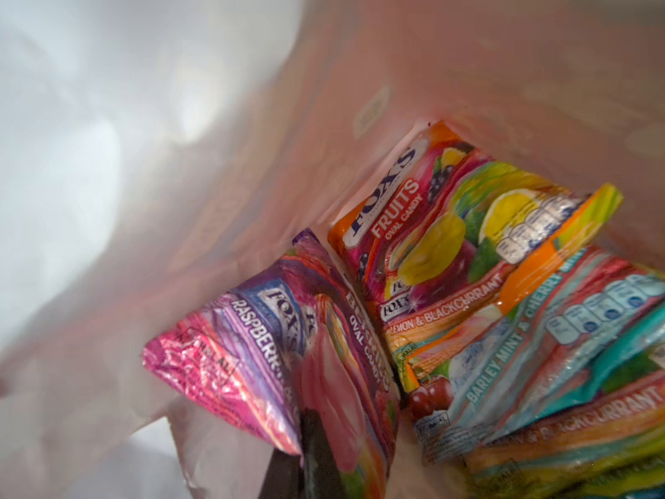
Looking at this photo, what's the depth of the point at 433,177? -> Close to 6.9 inches.
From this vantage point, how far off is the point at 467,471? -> Looks like 5.8 inches.
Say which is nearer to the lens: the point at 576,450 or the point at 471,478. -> The closer one is the point at 576,450.
